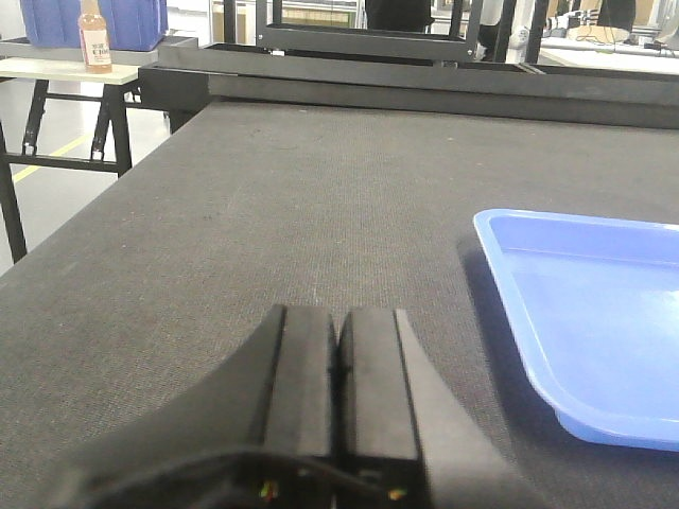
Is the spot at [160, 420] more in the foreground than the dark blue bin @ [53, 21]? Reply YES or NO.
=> YES
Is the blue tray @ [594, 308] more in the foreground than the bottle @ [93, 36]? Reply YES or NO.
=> YES
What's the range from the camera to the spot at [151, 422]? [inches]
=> I'd estimate 2.8in.
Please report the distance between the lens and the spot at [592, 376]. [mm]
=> I'd say 329mm.
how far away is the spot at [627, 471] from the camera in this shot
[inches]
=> Somewhere near 10.3in.
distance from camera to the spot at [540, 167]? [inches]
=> 28.6in from the camera.
